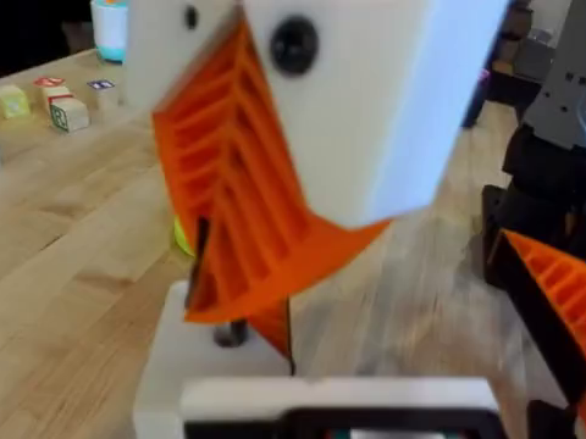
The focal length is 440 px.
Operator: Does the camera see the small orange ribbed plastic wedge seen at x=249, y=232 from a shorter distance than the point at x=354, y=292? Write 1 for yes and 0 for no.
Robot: 1
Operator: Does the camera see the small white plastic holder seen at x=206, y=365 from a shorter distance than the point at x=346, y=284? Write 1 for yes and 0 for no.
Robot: 1
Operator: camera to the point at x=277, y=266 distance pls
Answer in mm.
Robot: Approx. 109 mm.
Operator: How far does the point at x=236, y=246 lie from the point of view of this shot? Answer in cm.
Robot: Approx. 11.9 cm.
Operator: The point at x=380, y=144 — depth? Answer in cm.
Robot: Approx. 8.3 cm.
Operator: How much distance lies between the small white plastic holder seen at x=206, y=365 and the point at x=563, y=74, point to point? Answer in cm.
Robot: Approx. 41.1 cm.
